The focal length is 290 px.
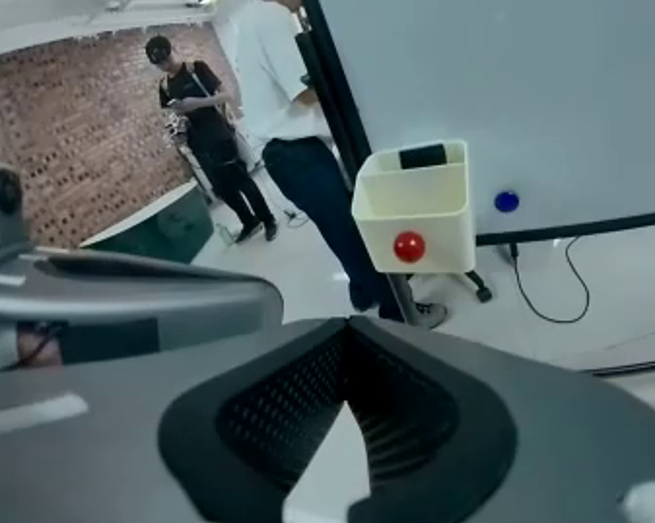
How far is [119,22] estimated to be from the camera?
2.337m

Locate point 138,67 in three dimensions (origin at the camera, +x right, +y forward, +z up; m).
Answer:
(-2.434, 2.773, 2.241)

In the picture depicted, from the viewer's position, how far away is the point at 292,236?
2.346 meters

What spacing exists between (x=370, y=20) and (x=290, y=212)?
7.884ft

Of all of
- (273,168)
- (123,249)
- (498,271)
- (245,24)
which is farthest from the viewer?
(123,249)

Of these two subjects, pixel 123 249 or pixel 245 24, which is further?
pixel 123 249

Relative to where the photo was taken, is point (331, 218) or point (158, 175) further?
point (158, 175)

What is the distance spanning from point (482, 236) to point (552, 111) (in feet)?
0.586

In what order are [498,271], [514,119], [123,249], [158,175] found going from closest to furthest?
[514,119]
[498,271]
[123,249]
[158,175]

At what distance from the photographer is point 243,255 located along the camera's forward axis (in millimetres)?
2436

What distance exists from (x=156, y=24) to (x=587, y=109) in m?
4.624

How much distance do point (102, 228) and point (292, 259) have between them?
219.8cm

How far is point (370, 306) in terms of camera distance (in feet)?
4.757

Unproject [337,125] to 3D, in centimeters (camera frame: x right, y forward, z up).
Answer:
(1.0, 31.6, 15.8)

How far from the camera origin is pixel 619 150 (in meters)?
0.206

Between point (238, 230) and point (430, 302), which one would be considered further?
point (238, 230)

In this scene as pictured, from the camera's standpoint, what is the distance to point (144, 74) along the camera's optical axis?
2854 millimetres

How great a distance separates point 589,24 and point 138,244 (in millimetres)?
2874

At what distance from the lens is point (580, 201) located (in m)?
0.266

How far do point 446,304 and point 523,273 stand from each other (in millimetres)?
402

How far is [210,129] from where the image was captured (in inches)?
75.24

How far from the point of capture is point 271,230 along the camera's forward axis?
2.483 meters

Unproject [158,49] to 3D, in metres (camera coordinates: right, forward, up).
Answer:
(-1.148, 1.432, 1.291)
